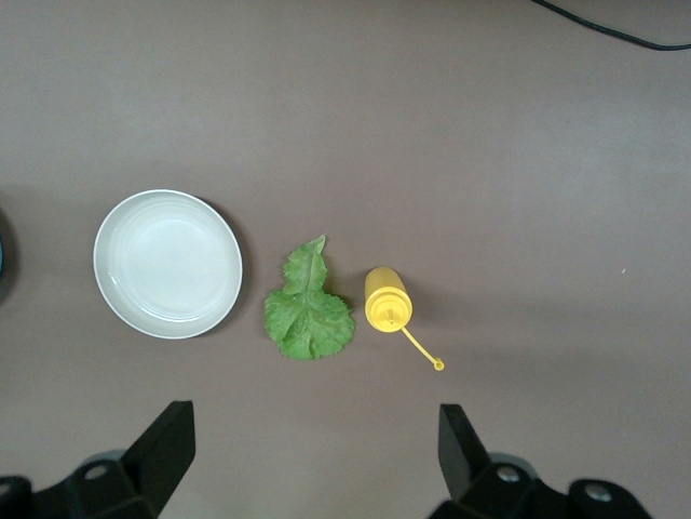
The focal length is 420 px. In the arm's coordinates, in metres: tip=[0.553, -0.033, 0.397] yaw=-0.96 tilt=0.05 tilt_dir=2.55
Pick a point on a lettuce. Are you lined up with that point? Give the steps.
Lettuce: pixel (309, 311)
Where the gripper would land: (351, 265)
Gap right in the picture ≈ -0.056 m
Gap up in the picture ≈ -0.059 m
Picture right, in the arm's axes = (cos(yaw), sin(yaw)) = (cos(-0.96), sin(-0.96)) = (0.574, -0.819)
Picture up, in the arm's axes = (-sin(yaw), cos(yaw)) = (0.819, 0.574)
Move = gap right × picture right + gap up × picture up = -0.056 × (0.574, -0.819) + (-0.059) × (0.819, 0.574) = (-0.080, 0.012) m
New position = tip + move = (0.553, -0.033) + (-0.080, 0.012) = (0.473, -0.021) m
Length of the move = √((-0.080)² + 0.012²) = 0.081 m
Lined up (within 0.02 m)? 0.081 ≥ 0.02, so no
